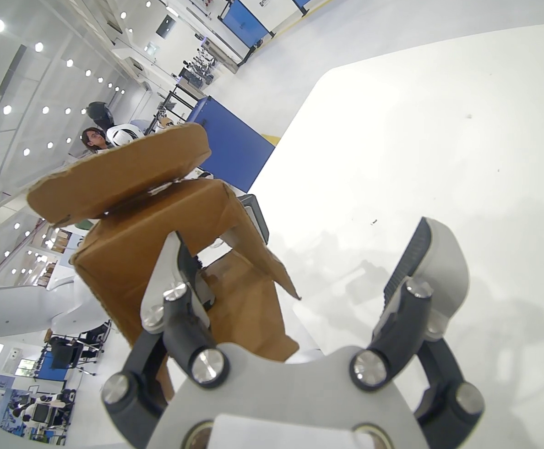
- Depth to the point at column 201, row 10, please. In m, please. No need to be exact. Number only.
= 4.3
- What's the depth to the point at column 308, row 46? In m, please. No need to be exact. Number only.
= 2.8
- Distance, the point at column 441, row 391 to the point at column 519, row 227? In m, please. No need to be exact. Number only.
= 0.3
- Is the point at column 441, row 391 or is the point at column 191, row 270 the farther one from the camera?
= point at column 191, row 270
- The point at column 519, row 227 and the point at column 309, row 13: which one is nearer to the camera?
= point at column 519, row 227
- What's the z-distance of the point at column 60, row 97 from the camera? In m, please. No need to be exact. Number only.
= 4.8
